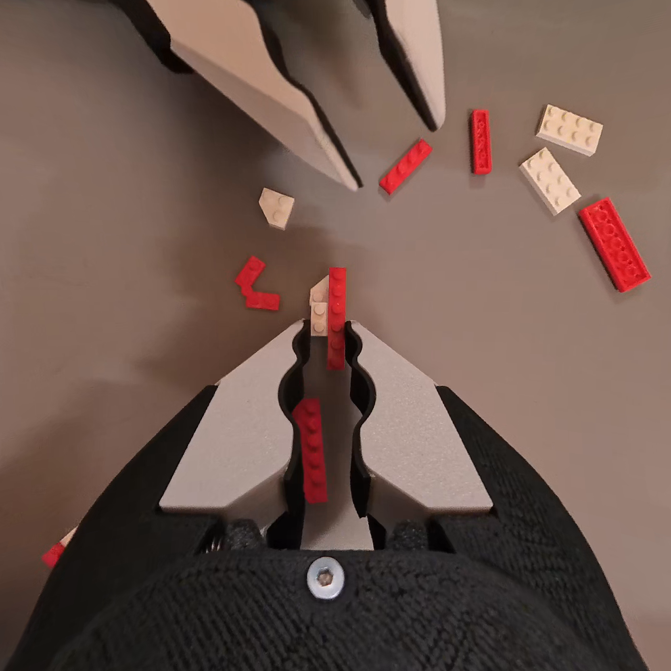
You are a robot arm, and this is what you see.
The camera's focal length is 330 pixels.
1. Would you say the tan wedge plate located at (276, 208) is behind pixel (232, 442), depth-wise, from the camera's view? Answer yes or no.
yes
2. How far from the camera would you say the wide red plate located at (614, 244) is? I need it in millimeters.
The camera is 177 mm from the wide red plate located at (614, 244).
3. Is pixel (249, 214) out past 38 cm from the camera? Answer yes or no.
no
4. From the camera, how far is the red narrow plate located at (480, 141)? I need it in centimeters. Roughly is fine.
17 cm, roughly.
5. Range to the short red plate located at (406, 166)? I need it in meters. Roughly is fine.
Somewhere near 0.17 m.
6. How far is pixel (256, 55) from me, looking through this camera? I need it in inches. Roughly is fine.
The depth is 4 in.
